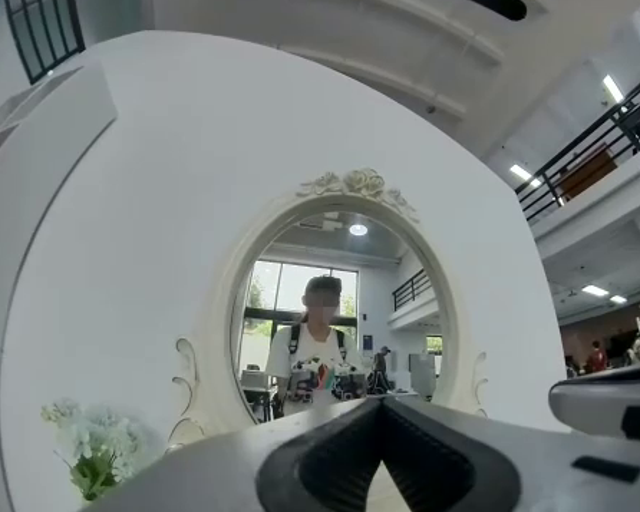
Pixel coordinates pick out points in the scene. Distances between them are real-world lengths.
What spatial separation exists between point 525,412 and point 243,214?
87.5cm

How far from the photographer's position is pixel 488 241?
23.11 inches

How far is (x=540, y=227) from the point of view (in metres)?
1.863

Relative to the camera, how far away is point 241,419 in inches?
10.85

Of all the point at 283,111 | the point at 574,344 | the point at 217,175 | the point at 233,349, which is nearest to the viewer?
the point at 233,349

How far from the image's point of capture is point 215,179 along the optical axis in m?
0.507

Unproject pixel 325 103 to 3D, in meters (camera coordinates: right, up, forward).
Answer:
(-0.007, 0.581, 0.770)

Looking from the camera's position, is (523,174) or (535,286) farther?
(523,174)

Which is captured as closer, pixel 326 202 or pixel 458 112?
pixel 326 202

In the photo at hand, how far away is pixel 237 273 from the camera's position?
39.2 centimetres

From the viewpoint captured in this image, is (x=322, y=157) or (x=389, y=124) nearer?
(x=322, y=157)

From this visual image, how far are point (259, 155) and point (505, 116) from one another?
461.5cm

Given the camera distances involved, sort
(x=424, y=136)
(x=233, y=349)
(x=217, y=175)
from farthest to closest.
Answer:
1. (x=424, y=136)
2. (x=217, y=175)
3. (x=233, y=349)

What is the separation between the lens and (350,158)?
0.616 meters

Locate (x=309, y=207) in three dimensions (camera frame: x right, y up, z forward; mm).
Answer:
(-26, 111, 501)

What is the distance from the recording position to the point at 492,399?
1.059 feet

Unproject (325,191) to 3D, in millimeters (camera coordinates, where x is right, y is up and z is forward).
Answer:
(9, 148, 500)

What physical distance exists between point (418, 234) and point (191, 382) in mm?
546

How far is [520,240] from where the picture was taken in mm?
672

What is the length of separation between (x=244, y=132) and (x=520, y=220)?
1183 millimetres

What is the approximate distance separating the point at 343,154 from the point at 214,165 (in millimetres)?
346

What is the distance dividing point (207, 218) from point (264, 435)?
1.526 ft

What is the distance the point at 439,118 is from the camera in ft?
12.150
